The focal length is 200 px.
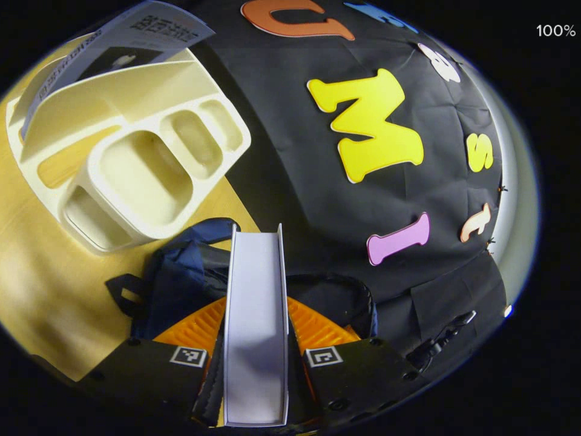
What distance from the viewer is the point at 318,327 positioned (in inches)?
3.91

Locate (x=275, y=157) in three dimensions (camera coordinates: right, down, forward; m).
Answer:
(-0.038, -0.187, 0.495)

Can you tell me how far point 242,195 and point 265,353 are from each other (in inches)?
20.78

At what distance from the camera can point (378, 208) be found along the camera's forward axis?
1.975ft

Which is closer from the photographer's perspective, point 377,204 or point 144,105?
point 144,105

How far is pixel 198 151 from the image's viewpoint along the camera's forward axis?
202 mm

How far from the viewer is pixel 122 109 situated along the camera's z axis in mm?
184

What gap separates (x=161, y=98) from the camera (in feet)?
0.65

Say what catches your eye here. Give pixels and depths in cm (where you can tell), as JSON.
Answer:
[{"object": "wooden table", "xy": [12, 266]}, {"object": "dark blue schoolbag", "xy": [181, 278]}, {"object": "book", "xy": [256, 327], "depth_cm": 9.7}, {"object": "cream bookshelf", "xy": [127, 163]}]

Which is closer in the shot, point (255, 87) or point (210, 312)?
point (210, 312)

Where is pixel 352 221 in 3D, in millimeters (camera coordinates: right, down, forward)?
(212, 12, 628)

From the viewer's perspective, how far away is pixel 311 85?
0.38 m

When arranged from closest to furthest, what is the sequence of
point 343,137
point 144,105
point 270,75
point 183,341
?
point 183,341 → point 144,105 → point 270,75 → point 343,137

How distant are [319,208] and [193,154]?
453 millimetres

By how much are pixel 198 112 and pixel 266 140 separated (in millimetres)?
290

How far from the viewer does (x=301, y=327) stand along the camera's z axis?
0.325 ft

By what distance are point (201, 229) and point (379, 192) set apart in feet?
1.74

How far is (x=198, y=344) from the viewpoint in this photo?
7.2cm
